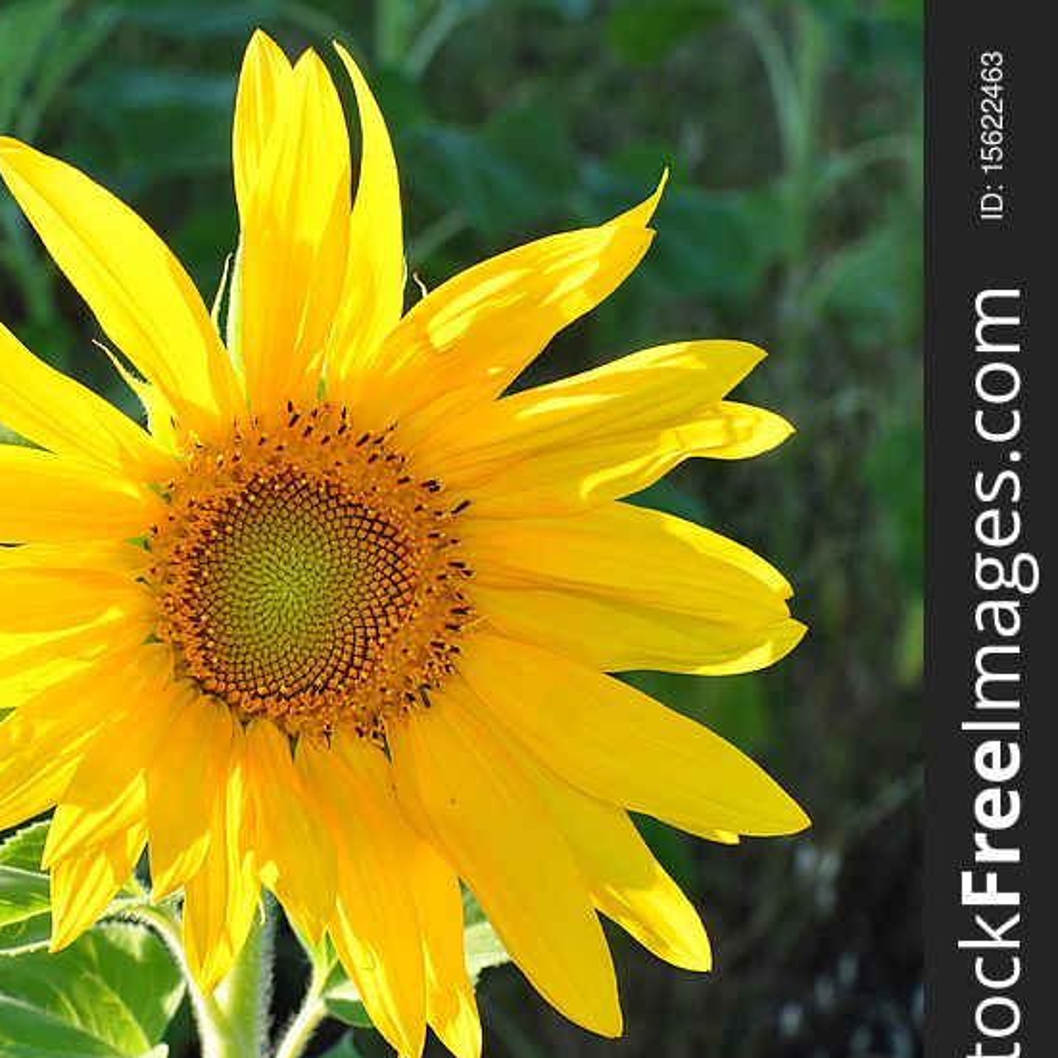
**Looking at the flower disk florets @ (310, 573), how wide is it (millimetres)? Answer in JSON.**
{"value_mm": 53}

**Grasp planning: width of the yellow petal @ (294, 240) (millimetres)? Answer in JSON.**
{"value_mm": 17}

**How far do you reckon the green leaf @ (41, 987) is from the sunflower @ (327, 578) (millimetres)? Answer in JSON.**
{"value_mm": 88}

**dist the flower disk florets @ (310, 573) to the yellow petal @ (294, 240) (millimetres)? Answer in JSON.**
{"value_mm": 60}

